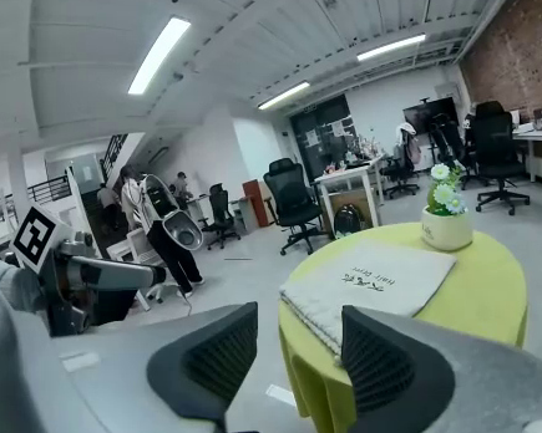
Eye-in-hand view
Input: closer to camera: the surface at <243, 204> or the surface at <146, 260>?
Output: The surface at <146, 260>.
Input: how far the surface at <166, 157> from the surface at <146, 260>
Output: 420 cm.
Input: Depth to the surface at <166, 157>, please.
Output: 513 cm.
Input: How far apart are the surface at <203, 254> and the surface at <394, 209> in real space, point to point?
Output: 330 cm.
Input: What distance is the surface at <394, 209> from the camera at?
Output: 234 cm.
Input: Give me the direct distance from the surface at <243, 204> to the surface at <234, 149>.
Output: 116 cm.
